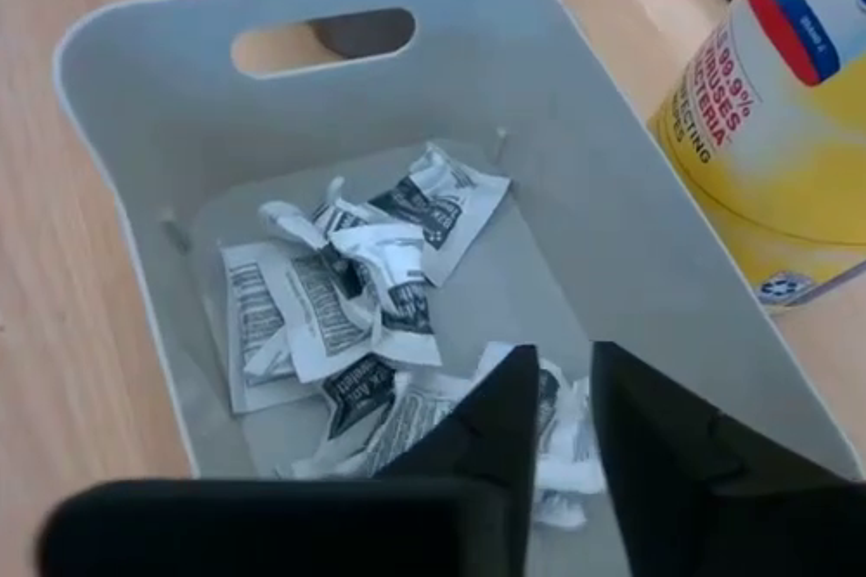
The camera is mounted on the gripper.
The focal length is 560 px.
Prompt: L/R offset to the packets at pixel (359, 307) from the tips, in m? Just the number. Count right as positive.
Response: -0.06

